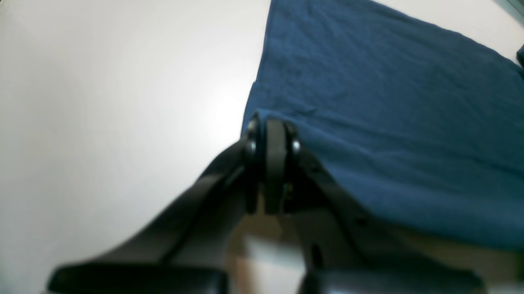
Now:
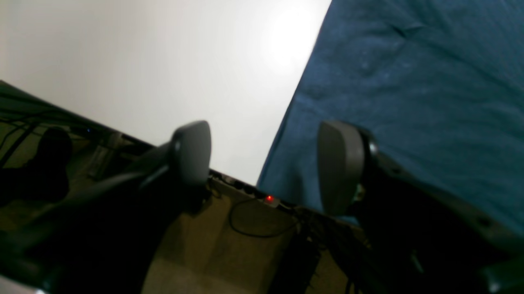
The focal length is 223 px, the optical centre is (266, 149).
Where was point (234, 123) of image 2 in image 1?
out of view
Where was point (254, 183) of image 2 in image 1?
out of view
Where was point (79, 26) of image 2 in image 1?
out of view
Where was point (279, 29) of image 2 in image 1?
out of view
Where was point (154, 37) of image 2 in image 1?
out of view
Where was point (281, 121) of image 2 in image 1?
out of view
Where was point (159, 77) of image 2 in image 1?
out of view
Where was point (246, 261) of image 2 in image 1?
out of view
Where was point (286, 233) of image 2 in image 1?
out of view
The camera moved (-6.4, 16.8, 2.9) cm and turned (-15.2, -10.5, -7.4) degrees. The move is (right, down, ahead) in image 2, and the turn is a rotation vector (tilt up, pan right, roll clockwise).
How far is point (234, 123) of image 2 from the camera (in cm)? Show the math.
Match in image 1: out of view, so can't triangulate
Depth ≈ 15.6 cm
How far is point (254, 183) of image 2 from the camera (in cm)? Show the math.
Match in image 1: out of view, so can't triangulate
Depth ≈ 15.5 cm
